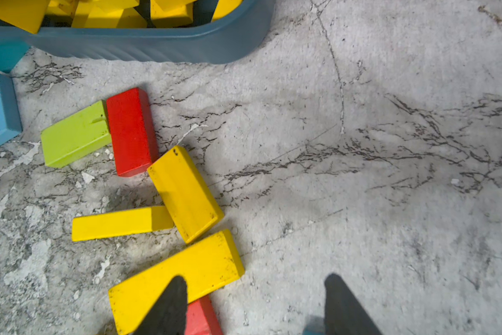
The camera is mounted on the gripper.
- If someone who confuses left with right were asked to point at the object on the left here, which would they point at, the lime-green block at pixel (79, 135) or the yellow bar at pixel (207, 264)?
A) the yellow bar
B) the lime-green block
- A
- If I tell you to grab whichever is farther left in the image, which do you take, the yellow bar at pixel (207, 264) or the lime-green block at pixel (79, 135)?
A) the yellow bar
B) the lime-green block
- B
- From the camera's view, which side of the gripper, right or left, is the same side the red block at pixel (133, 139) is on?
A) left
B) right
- A
